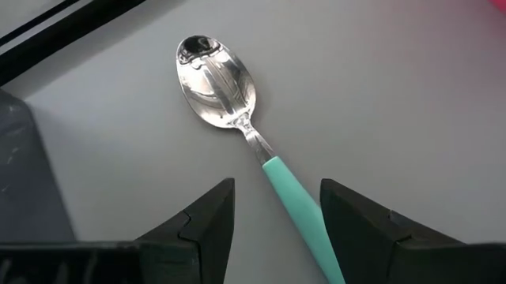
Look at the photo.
The arm's lateral step to align the jaws with the teal-handled spoon at (296, 200) is 1.0 cm to the right.
For the jaws to reach the shiny bowl at (215, 77), they need to travel 3.2 cm to the left, 4.2 cm up and 5.0 cm forward.
Along the gripper's pointing direction, the teal-handled spoon at (296, 200) lies ahead of the fingertips by 0.9 cm.
